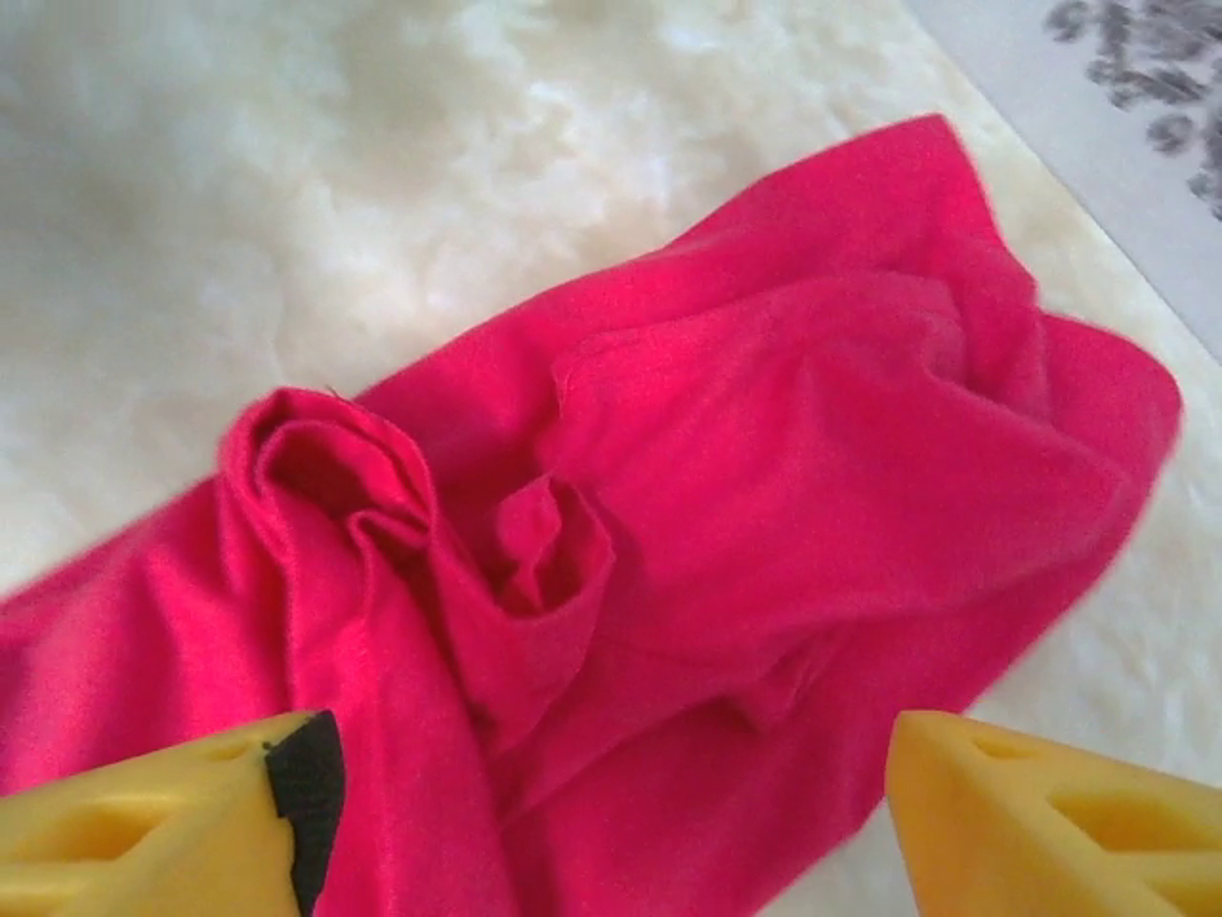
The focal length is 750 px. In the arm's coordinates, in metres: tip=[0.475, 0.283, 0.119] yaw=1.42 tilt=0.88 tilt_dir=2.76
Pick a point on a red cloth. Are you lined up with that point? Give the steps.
Red cloth: pixel (417, 553)
Where the gripper would land if lowered vertically: (514, 762)
Error right in the picture ≈ -0.025 m
Error up in the picture ≈ 0.041 m
Picture right, in the arm's axes = (cos(yaw), sin(yaw)) = (cos(1.42), sin(1.42)) = (0.150, 0.989)
Picture up, in the arm's axes = (-sin(yaw), cos(yaw)) = (-0.989, 0.150)
Move = error right · picture right + error up · picture up = -0.025 · (0.150, 0.989) + 0.041 · (-0.989, 0.150) = (-0.044, -0.019) m
New position = tip + move = (0.475, 0.283) + (-0.044, -0.019) = (0.431, 0.264) m
Distance to move = √((-0.044)² + (-0.019)²) = 0.048 m
Lined up (within 0.02 m)? 0.048 ≥ 0.02, so no
